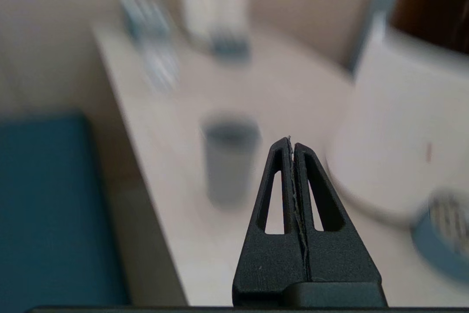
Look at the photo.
The grey cup has a depth from the camera of 392 millimeters.
Edge to edge, the grey cup spans 60 millimeters.
End to end, the grey cup spans about 125 millimeters.
